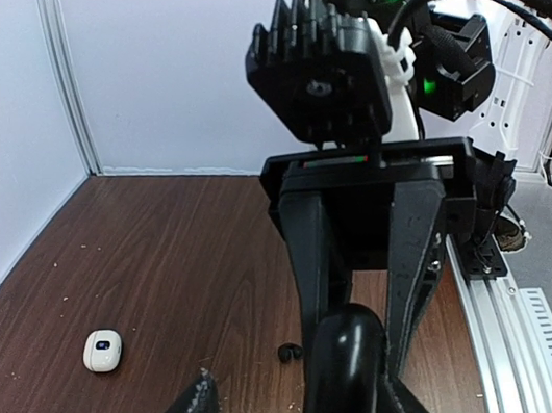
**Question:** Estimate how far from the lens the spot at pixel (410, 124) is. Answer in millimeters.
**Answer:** The spot at pixel (410, 124) sits about 142 millimeters away.

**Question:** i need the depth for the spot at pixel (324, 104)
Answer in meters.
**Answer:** Roughly 0.100 meters from the viewpoint.

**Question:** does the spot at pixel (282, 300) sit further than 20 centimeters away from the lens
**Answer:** Yes.

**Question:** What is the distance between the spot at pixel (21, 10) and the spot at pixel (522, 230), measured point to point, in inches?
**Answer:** Best guess: 38.7 inches.

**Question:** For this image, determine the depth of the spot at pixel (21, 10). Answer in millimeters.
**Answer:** It's roughly 484 millimeters from the lens.

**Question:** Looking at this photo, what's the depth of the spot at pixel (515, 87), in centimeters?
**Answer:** The camera is 33.5 centimeters from the spot at pixel (515, 87).

